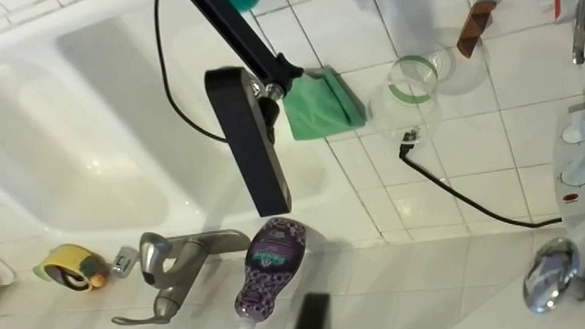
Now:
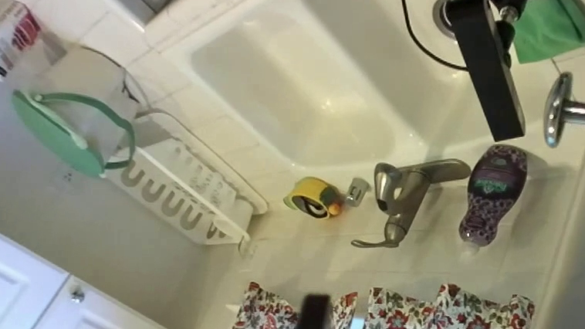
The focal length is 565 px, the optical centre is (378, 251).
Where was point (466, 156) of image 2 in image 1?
[245, 227]
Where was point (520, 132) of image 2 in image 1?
[285, 206]
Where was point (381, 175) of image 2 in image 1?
[147, 246]
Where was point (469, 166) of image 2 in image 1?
[248, 237]
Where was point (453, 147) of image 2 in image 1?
[232, 218]
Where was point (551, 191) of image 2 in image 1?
[329, 264]
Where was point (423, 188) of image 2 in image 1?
[200, 259]
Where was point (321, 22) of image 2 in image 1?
[82, 77]
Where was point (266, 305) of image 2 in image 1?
out of view
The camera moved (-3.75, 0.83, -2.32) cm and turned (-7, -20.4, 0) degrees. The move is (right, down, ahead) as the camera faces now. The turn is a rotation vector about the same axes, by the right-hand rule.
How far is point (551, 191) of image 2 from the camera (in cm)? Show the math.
In image 1: (329, 264)
Lens distortion: small
Corrected for the turn = (329, 264) rotated by (7, 20.4, 0) degrees = (535, 193)
Shift in x = 535 - 551 = -16 px
Pixels from centre = 535 - 378 = 157 px
Depth = (focal length * move right - pixels from centre * move ahead) / shift = (565 * (-3.75) - 157 * (-2.32)) / (-16) = (-2118.75 - (-364.24)) / (-16) = -1754.51 / (-16) = 109.7 cm
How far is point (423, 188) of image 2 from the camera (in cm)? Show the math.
In image 1: (200, 259)
Lens distortion: small
Corrected for the turn = (200, 259) rotated by (7, 20.4, 0) degrees = (407, 190)
Shift in x = 407 - 423 = -16 px
Pixels from centre = 407 - 378 = 29 px
Depth = (focal length * move right - pixels from centre * move ahead) / shift = (565 * (-3.75) - 29 * (-2.32)) / (-16) = (-2118.75 - (-67.28)) / (-16) = -2051.47 / (-16) = 128.2 cm
